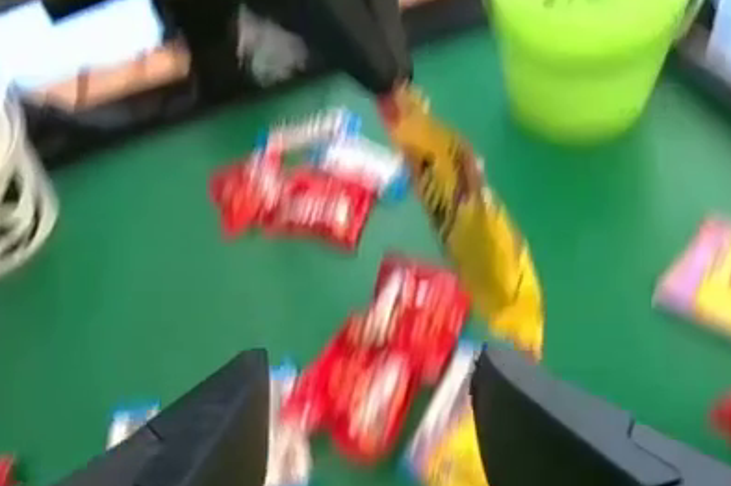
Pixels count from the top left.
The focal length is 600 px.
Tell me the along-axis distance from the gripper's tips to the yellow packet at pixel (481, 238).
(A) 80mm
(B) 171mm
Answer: A
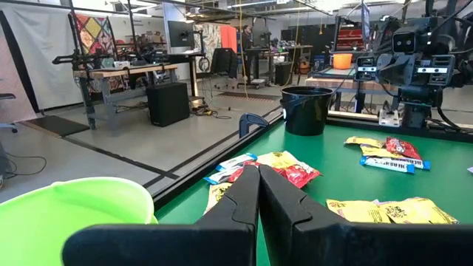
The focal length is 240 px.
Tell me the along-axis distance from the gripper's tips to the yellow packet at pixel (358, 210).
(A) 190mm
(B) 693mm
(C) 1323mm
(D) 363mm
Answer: A
